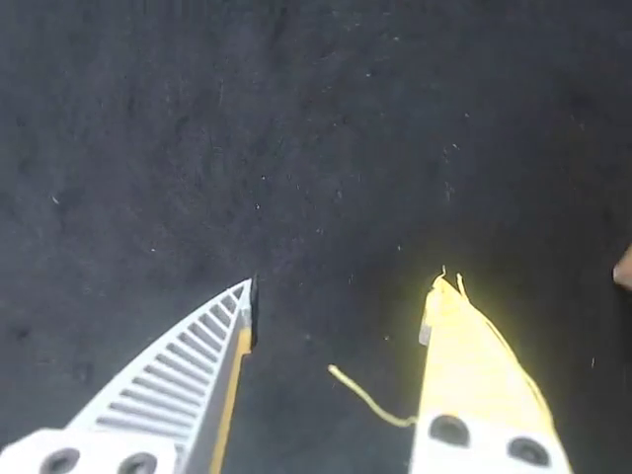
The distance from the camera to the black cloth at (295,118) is 18.6 centimetres.
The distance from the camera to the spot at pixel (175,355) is 9.7 centimetres.
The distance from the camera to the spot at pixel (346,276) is 18.5 centimetres.
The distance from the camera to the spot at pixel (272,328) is 18.6 centimetres.
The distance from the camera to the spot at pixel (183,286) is 18.7 centimetres.
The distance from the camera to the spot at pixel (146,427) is 8.0 centimetres.
